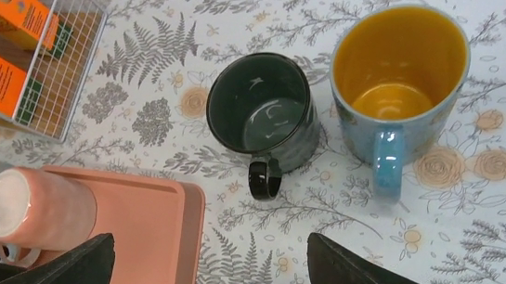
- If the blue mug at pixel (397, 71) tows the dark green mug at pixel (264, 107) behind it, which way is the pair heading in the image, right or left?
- right
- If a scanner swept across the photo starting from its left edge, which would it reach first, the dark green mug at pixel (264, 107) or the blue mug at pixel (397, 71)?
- the dark green mug
